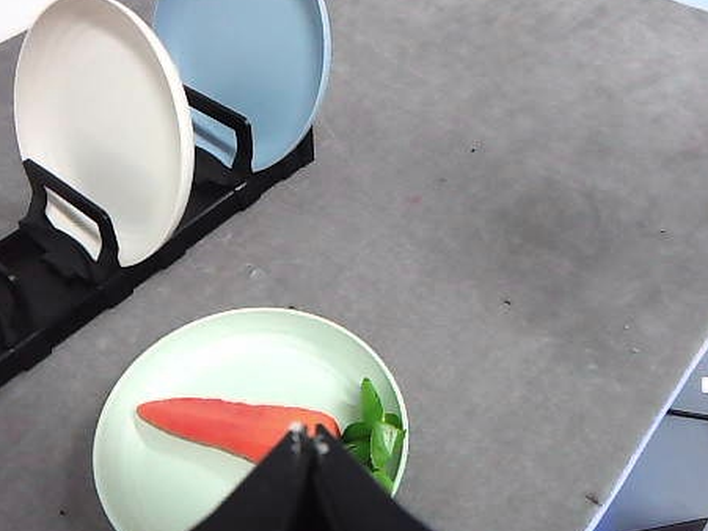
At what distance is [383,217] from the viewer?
618 millimetres

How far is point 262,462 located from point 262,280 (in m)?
0.464

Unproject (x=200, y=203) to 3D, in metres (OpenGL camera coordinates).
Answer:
(-0.133, 0.054, -0.610)

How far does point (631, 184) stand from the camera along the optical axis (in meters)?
0.645

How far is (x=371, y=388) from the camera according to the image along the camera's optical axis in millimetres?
476

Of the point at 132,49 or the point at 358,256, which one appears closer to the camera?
the point at 132,49

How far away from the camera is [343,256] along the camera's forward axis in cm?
58.8

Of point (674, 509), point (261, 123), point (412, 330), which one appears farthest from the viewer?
point (674, 509)

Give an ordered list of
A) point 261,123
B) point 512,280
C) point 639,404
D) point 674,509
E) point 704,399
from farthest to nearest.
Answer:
point 704,399, point 674,509, point 261,123, point 512,280, point 639,404

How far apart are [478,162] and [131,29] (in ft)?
1.065

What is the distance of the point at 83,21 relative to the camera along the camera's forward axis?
1.758 feet

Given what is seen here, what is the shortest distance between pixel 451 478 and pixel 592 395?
0.120m

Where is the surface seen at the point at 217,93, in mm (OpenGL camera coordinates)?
(-123, 154, -643)

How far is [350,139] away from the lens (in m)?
0.692

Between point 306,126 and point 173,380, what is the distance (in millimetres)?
236

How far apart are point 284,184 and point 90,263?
0.189m

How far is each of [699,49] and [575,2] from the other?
0.149 m

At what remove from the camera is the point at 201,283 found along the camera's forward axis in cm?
56.8

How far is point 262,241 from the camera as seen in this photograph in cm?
60.0

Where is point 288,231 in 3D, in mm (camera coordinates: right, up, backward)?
(-56, 29, -607)

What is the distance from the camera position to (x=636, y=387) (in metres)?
0.502

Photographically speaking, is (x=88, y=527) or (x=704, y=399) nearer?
(x=88, y=527)

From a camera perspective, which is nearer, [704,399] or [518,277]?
[518,277]
